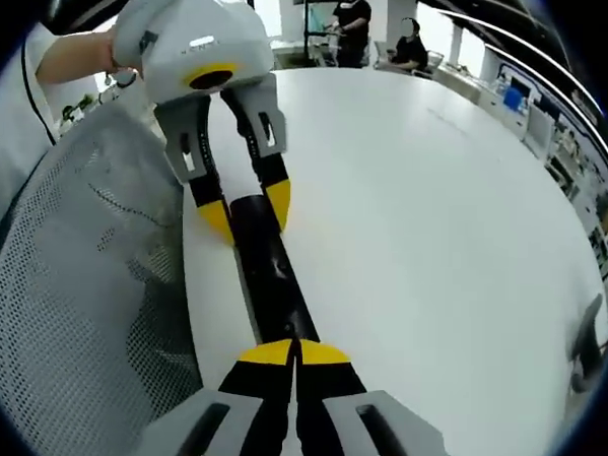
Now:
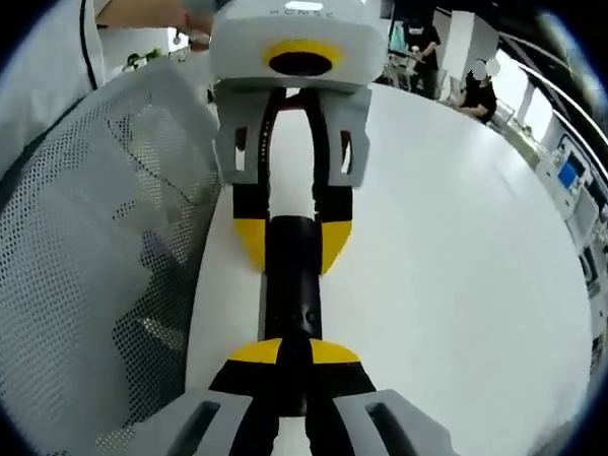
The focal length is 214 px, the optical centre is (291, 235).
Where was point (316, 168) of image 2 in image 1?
[249, 148]
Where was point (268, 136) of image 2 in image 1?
[205, 136]
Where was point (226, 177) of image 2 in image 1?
[182, 177]
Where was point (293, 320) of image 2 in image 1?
[271, 276]
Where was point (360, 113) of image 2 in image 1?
[270, 95]
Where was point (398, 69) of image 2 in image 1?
[321, 48]
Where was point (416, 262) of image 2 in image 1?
[369, 203]
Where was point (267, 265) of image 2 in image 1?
[238, 242]
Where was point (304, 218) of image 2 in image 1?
[254, 196]
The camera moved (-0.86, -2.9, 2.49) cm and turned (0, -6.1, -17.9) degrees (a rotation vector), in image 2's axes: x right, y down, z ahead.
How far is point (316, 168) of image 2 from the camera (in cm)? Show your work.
Same point in image 1: (249, 148)
Lens distortion: too large to triangulate
Estimated depth ≈ 13.0 cm
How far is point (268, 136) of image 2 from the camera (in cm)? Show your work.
Same point in image 1: (205, 136)
Lens distortion: too large to triangulate
Estimated depth ≈ 11.8 cm
